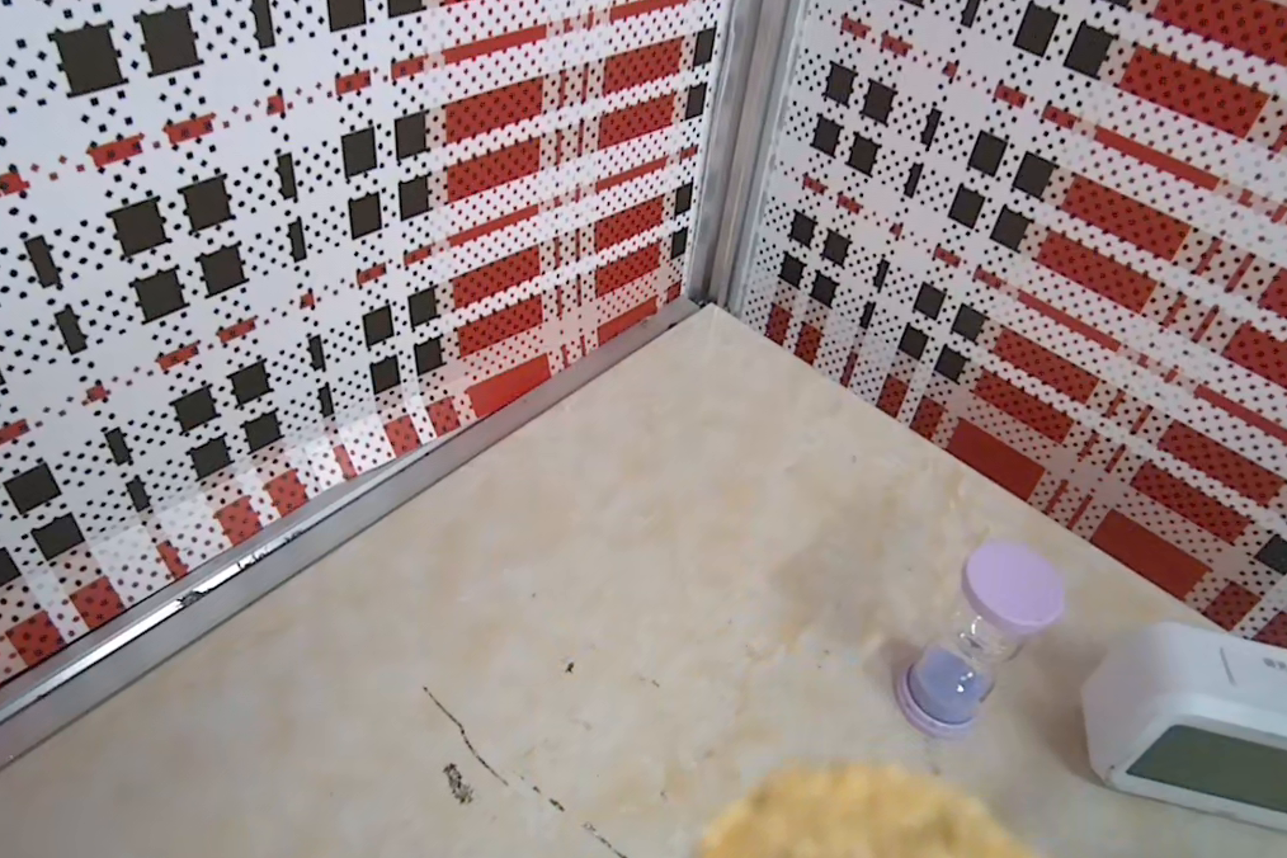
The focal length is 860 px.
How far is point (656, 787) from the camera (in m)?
0.408
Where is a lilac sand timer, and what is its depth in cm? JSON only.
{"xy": [1014, 600], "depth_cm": 37.9}
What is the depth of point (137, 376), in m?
0.406
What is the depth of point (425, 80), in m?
0.431
